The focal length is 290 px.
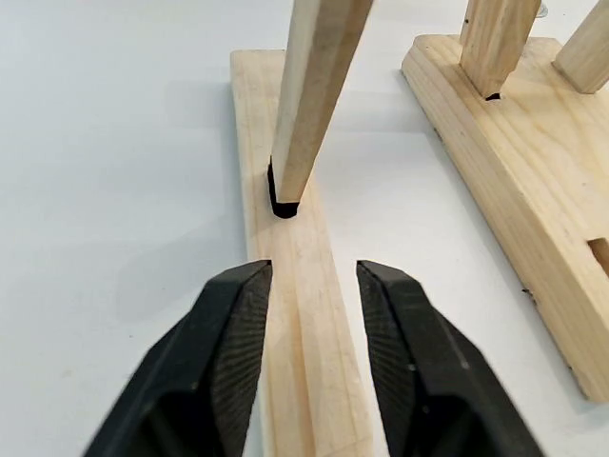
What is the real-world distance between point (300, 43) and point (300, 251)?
0.247 feet

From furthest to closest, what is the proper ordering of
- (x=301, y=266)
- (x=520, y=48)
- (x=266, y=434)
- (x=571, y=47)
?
(x=571, y=47)
(x=520, y=48)
(x=301, y=266)
(x=266, y=434)

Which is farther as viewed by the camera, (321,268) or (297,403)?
(321,268)

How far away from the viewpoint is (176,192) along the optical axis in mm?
147

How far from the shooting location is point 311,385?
10.3 centimetres

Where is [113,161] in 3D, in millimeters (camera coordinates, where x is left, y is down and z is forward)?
(103, -46, 151)

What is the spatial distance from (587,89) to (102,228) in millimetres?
309

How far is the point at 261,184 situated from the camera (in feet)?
0.456

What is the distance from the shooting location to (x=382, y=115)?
0.196 metres

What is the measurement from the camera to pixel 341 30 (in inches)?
2.52

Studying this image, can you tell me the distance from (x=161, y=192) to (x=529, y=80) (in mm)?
245

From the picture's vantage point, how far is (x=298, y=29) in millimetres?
70

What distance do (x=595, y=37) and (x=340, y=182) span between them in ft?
0.649

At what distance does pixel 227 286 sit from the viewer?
0.233 ft

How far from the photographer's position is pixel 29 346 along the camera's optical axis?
10.8 cm

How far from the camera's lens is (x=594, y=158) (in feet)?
0.545

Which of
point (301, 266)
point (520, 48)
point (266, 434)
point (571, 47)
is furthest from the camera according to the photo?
point (571, 47)

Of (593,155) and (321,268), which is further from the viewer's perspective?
(593,155)

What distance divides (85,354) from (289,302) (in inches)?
3.12

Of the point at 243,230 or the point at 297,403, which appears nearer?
the point at 297,403

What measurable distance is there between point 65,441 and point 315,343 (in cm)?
9.1

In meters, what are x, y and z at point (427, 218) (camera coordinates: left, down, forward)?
(-0.065, -0.017, 0.160)

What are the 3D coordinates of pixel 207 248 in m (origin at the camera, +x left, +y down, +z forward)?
(0.048, 0.000, 0.135)
